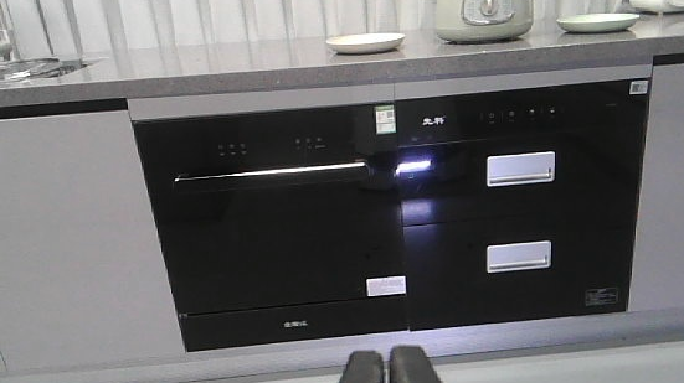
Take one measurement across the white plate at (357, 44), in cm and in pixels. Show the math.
Real size ≈ 17.1 cm
Opposite edges: (329, 46), (401, 41)
Apparent size = sqrt((401 - 329)^2 + (46 - 41)^2) = 72 px
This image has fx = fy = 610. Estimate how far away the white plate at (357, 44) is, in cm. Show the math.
Depth = focal length * real size / apparent size = 610 * 17.1 / 72 = 144.9 cm
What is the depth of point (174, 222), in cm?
145.3
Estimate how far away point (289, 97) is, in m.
1.361
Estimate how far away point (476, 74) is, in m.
1.368
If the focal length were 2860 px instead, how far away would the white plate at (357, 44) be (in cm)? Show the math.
Depth = focal length * real size / apparent size = 2860 * 17.1 / 72 = 679.3 cm
